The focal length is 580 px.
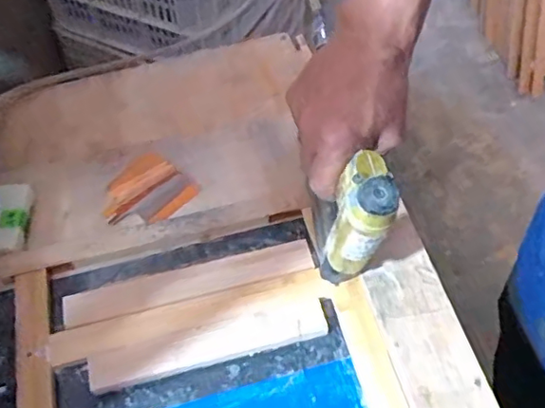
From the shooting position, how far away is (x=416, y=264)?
516 millimetres

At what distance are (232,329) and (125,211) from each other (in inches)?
6.62

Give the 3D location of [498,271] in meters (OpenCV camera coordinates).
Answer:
(0.529, 0.159, 1.354)

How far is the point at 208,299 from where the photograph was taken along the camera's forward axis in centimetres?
50.7

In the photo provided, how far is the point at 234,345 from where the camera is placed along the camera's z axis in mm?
486

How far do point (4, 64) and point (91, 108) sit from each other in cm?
53.5

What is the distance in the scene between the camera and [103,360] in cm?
47.9

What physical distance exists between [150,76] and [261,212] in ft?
0.859

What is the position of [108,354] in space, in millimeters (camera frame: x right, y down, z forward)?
(-137, 126, 482)

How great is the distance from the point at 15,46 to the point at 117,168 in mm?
658

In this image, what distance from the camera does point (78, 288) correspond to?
0.529 metres

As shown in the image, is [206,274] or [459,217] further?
[459,217]

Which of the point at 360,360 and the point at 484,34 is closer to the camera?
the point at 360,360

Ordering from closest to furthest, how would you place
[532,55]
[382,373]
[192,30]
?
[382,373] → [192,30] → [532,55]

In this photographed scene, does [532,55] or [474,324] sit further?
[532,55]

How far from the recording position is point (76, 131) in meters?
0.660

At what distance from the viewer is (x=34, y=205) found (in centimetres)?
56.7

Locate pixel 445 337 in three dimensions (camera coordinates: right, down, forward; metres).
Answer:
(0.144, 0.111, 0.478)

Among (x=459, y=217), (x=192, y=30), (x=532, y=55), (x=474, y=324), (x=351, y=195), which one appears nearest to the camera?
(x=351, y=195)

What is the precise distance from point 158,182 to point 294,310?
0.652 feet

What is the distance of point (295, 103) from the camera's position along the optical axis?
0.437 metres

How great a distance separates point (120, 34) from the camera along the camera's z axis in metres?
1.149

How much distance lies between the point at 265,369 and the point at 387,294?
12.3 centimetres
